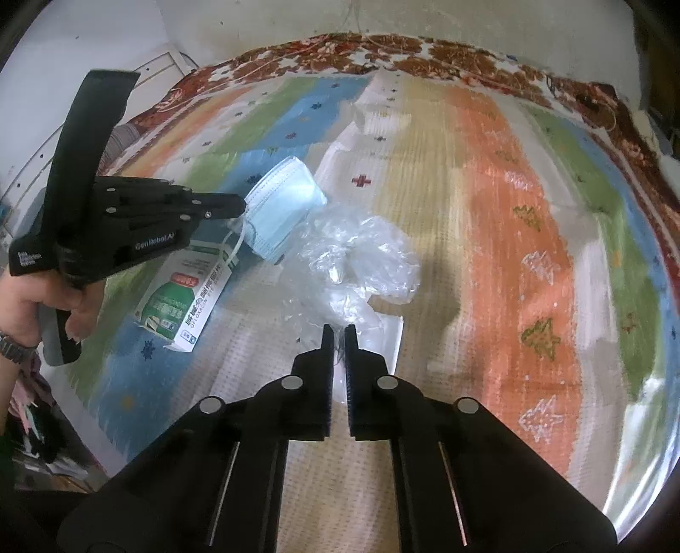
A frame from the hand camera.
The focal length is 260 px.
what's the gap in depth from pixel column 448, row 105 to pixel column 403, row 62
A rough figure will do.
17 centimeters.
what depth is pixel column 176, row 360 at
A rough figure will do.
18 centimeters.
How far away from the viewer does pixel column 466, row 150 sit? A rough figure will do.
30 centimeters.
